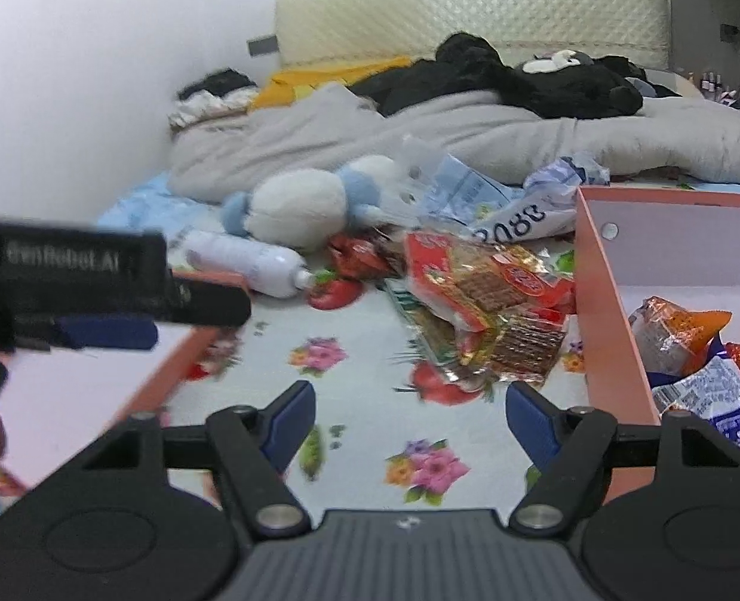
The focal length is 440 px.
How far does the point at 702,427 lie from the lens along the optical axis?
0.07 m

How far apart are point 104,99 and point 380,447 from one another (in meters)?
1.79

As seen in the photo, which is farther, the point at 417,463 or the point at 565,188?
the point at 565,188

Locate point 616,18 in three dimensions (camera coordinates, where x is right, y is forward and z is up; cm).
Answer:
(104.4, 141.9, 123.3)

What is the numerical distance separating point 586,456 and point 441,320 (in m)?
0.36

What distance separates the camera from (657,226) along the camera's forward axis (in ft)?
1.28

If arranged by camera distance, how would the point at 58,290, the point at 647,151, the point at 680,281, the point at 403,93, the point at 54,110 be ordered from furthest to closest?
1. the point at 54,110
2. the point at 403,93
3. the point at 647,151
4. the point at 680,281
5. the point at 58,290

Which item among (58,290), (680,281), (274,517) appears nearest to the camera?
(274,517)

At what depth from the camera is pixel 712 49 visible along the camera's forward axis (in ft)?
4.41

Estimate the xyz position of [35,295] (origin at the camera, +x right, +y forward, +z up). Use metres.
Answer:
(-0.103, 0.107, 0.000)

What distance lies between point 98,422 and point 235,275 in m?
0.24

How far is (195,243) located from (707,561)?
63.3 centimetres

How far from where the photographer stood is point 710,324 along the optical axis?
29.2cm

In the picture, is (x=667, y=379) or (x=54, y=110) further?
(x=54, y=110)

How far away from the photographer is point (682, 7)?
1.29 m

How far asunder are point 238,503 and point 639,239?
46.8cm

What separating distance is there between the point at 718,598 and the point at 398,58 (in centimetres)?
202.6

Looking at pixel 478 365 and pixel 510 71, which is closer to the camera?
pixel 478 365

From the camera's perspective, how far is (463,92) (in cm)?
88.6

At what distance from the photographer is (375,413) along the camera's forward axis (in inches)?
14.12

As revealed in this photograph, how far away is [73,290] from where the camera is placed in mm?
114

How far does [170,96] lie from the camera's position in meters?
1.79

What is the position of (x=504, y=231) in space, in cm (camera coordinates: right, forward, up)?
(15.7, 49.8, 8.1)
